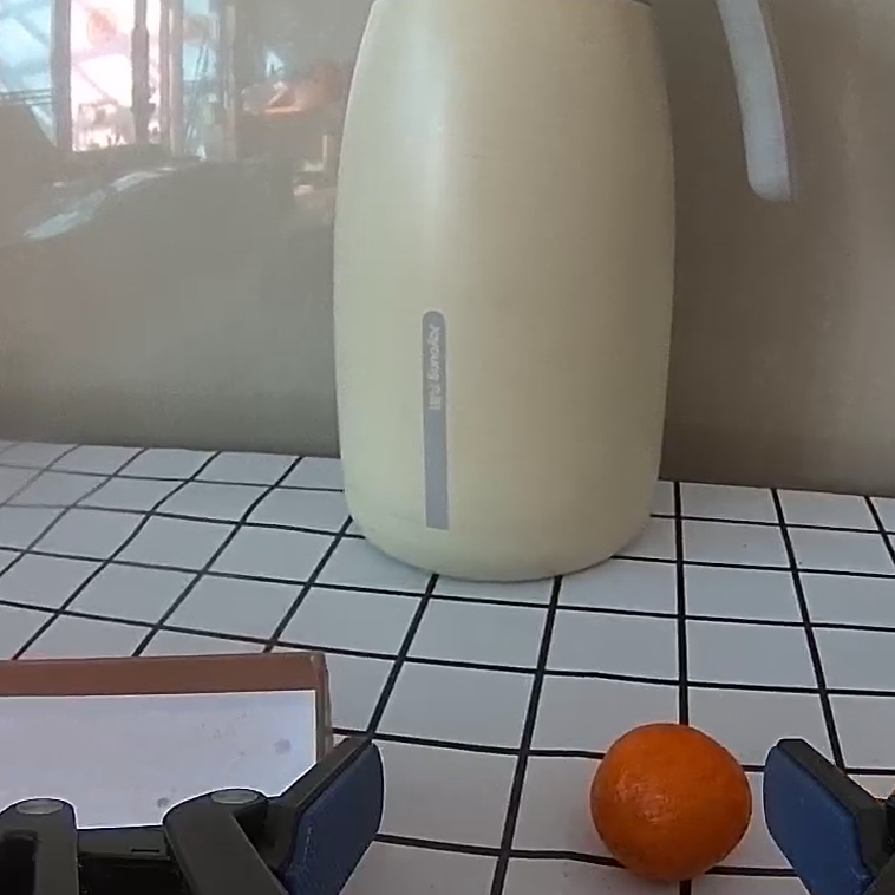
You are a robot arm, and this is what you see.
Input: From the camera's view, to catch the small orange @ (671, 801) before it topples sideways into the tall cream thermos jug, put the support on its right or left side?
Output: left
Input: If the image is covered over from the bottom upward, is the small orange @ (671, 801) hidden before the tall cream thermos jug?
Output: yes
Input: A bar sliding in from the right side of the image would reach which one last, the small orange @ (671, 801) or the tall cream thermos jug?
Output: the tall cream thermos jug
